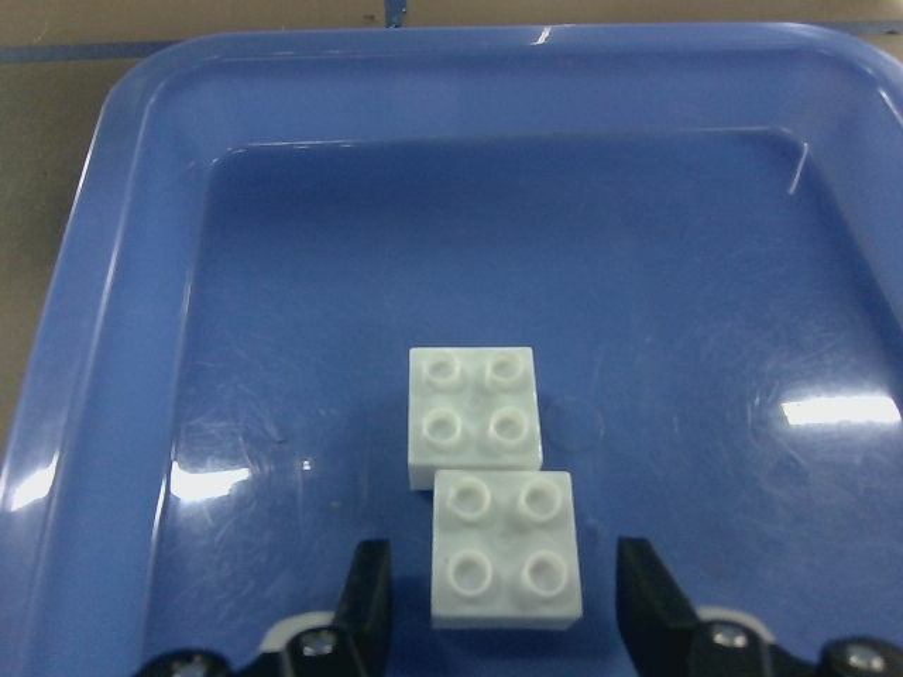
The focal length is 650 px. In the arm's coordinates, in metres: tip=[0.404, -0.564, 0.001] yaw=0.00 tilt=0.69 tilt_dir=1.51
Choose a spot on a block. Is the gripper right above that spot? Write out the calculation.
Block: pixel (505, 564)
Going straight down, the gripper lands at: (504, 578)
Error right in the image ≈ -0.002 m
Error up in the image ≈ -0.003 m
Image right, in the arm's axes = (cos(yaw), sin(yaw)) = (cos(0.00), sin(0.00)) = (1.000, 0.000)
Image up, in the arm's axes = (-sin(yaw), cos(yaw)) = (0.000, 1.000)
Move = error right × image right + error up × image up = -0.002 × (1.000, 0.000) + (-0.003) × (0.000, 1.000) = (-0.002, -0.003) m
Target = tip + move = (0.404, -0.564) + (-0.002, -0.003) = (0.402, -0.567) m
Length of the move = √((-0.002)² + (-0.003)²) = 0.004 m
Lined up (within 0.02 m)? 0.004 < 0.02, so yes
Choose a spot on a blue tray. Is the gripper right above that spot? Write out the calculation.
Blue tray: pixel (656, 205)
Going straight down, the gripper lands at: (504, 578)
Error right in the image ≈ 0.058 m
Error up in the image ≈ 0.122 m
Image right, in the arm's axes = (cos(yaw), sin(yaw)) = (cos(0.00), sin(0.00)) = (1.000, 0.000)
Image up, in the arm's axes = (-sin(yaw), cos(yaw)) = (0.000, 1.000)
Move = error right × image right + error up × image up = 0.058 × (1.000, 0.000) + 0.122 × (0.000, 1.000) = (0.058, 0.122) m
Target = tip + move = (0.404, -0.564) + (0.058, 0.122) = (0.462, -0.442) m
Length of the move = √(0.058² + 0.122²) = 0.135 m
Lined up (within 0.02 m)? 0.135 ≥ 0.02, so no
